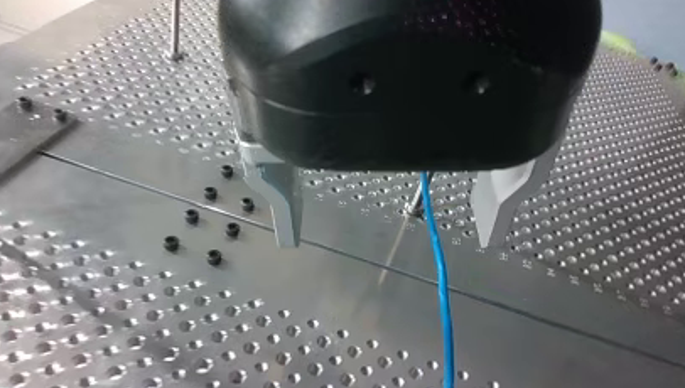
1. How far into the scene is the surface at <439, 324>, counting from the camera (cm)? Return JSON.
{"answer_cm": 34.8}
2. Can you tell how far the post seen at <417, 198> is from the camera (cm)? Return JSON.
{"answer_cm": 43.3}
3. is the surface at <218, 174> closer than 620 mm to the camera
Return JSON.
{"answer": true}
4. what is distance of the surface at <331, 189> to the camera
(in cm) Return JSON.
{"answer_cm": 43.7}
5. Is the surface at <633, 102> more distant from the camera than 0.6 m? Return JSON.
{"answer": true}
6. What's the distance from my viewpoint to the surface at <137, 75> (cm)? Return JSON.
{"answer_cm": 50.4}
